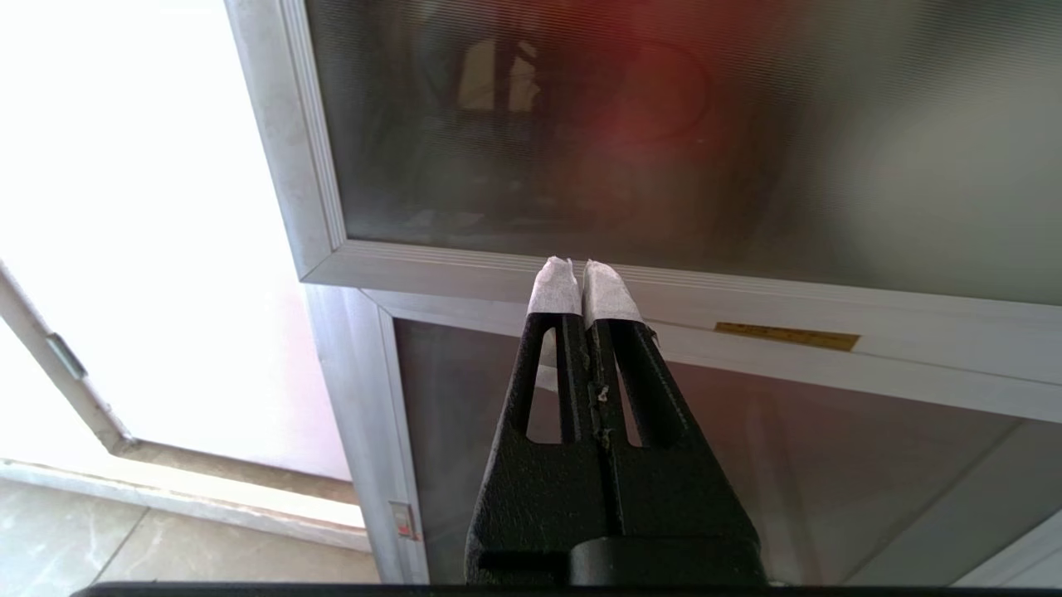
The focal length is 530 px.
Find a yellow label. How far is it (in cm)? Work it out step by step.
Pixel: (787, 336)
Endpoints: (714, 329), (856, 343)
Size in the image = √((856 − 714)² + (343 − 329)²) = 143 px
True size ≈ 10.0 cm
Depth = focal length × true size ÷ size in the image = 530 × 10.0 ÷ 143 = 37.1 cm
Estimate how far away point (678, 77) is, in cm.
30.0
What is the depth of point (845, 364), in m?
0.40
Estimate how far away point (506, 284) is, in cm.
40.5
